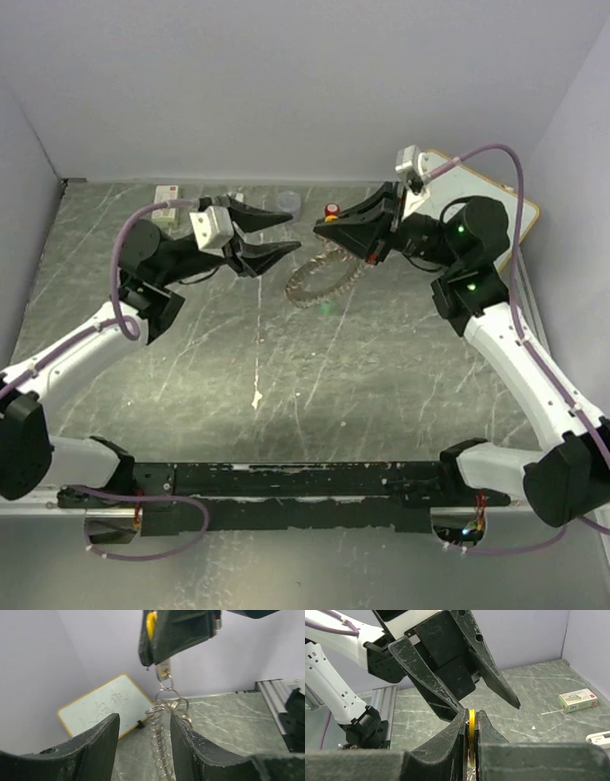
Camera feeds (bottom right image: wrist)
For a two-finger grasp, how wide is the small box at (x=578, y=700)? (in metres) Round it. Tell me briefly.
0.06 m or so.
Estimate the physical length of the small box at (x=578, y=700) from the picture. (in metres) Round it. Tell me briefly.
I'd put the small box at (x=578, y=700) at 0.12 m.
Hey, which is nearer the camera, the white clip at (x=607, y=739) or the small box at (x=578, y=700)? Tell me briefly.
The white clip is nearer the lens.
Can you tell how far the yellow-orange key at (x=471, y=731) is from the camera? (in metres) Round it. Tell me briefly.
0.10 m or so.
